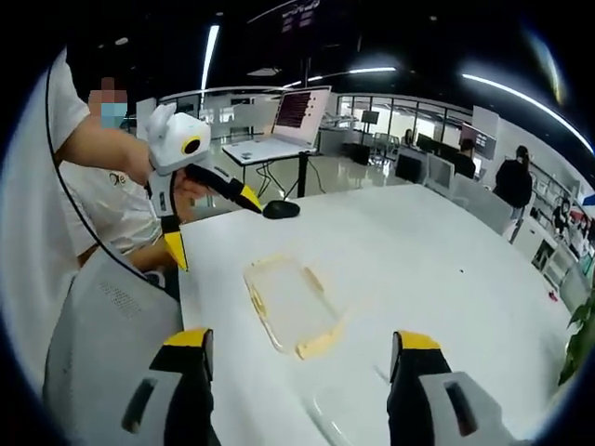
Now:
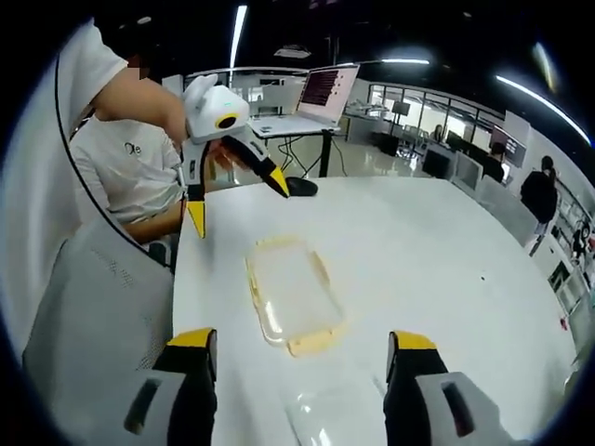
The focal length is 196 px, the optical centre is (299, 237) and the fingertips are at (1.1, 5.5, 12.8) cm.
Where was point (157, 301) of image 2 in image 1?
[165, 326]
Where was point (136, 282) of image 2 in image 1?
[143, 311]
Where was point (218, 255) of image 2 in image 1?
[217, 279]
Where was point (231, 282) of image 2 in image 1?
[236, 301]
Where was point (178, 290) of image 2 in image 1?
[186, 315]
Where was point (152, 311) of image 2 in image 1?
[162, 334]
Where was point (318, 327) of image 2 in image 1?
[319, 331]
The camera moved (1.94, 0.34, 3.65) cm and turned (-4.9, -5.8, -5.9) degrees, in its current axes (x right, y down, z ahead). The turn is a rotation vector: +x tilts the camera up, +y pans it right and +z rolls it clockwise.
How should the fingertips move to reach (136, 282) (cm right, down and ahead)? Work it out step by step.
In image 1: (143, 311)
Lens distortion: too large to triangulate
Depth by eye ≈ 19.5 cm
Right of the camera ≈ -22.4 cm
Down from the camera ≈ 6.3 cm
Offset = (right, down, depth) - fingertips = (-22.4, 6.3, 19.5) - (1.1, 5.5, 12.8) = (-23.5, 0.8, 6.7) cm
Would closing now pinch that exact spot? no
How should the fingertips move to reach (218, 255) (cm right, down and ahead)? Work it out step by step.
In image 1: (217, 279)
Lens distortion: small
With the camera's turn undone = (217, 279) rotated by (4.9, 5.8, 5.9) degrees = (237, 253)
Shift in x = 237 - 218 = 19 px
Pixels from centre = 237 - 299 = -62 px
Depth = (focal length * move right - pixels from centre * move ahead) / shift = (196 * 1.94 - (-62) * 3.65) / 19 = (380.24 - (-226.3)) / 19 = 606.54 / 19 = 31.9 cm
Right of the camera ≈ -14.1 cm
Down from the camera ≈ 3.2 cm
Offset = (right, down, depth) - fingertips = (-14.1, 3.2, 31.9) - (1.1, 5.5, 12.8) = (-15.2, -2.3, 19.1) cm
Would closing now pinch that exact spot? no
